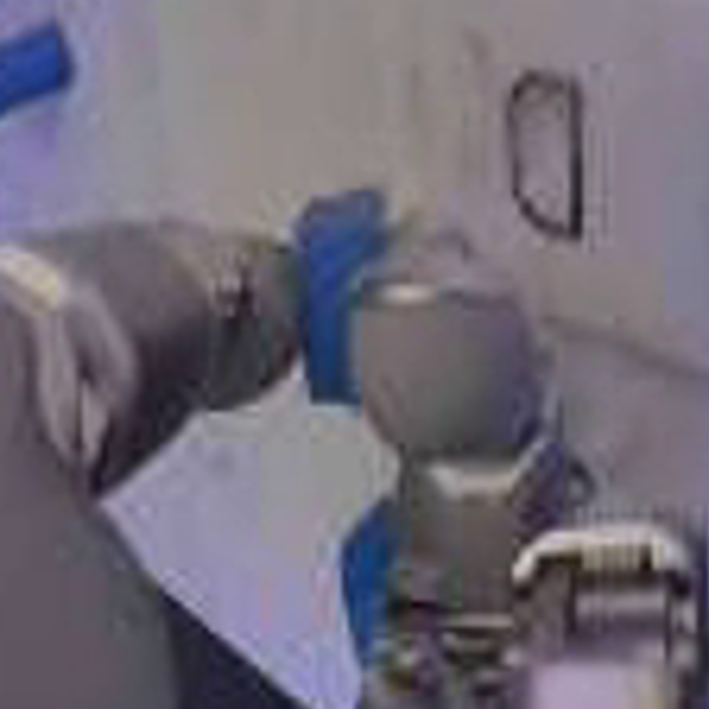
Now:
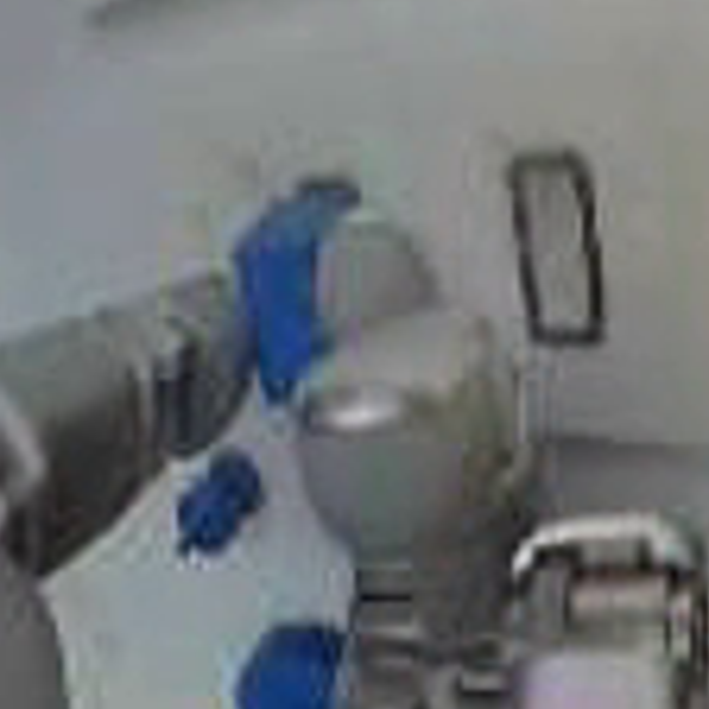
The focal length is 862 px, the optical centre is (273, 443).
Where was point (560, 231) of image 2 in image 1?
out of view
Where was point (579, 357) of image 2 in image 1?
out of view
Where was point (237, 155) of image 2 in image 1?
[465, 31]
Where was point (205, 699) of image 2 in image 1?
[310, 574]
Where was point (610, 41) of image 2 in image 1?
out of view
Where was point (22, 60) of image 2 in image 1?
out of view
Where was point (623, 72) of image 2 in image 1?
out of view
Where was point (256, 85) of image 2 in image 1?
out of view
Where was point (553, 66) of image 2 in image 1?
out of view
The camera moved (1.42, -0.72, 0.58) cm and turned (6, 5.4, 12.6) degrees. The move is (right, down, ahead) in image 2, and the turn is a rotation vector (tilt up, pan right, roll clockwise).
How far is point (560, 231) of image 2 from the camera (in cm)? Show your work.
Same point in image 1: out of view, so can't triangulate
Depth ≈ 11.3 cm
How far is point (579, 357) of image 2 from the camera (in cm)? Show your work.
Same point in image 1: out of view, so can't triangulate
Depth ≈ 12.0 cm
